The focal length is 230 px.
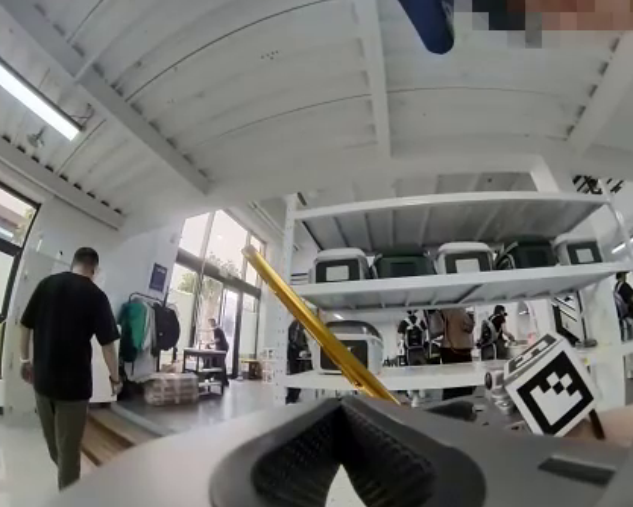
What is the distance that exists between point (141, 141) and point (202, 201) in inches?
35.53

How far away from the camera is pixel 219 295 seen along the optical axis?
15.498 ft

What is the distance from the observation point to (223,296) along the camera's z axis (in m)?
4.841

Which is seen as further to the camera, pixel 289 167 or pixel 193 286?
pixel 193 286

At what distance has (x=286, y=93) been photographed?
1.576m

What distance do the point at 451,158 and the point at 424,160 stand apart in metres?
0.241

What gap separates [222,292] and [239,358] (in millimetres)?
1504

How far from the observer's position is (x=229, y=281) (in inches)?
200.75

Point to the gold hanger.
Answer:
(310, 336)

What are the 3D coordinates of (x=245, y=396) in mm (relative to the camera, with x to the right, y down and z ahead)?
(-1100, 2103, 2943)

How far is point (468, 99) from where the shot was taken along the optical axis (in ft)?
4.719

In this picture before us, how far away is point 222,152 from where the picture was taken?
208.7 centimetres

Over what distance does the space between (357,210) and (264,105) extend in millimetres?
1226

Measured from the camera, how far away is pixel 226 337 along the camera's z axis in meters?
4.561

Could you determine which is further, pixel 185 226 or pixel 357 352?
pixel 185 226

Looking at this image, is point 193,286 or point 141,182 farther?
point 193,286

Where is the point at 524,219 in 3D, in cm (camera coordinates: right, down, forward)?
(126.0, -25.6, 111.1)

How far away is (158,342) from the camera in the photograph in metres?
2.684
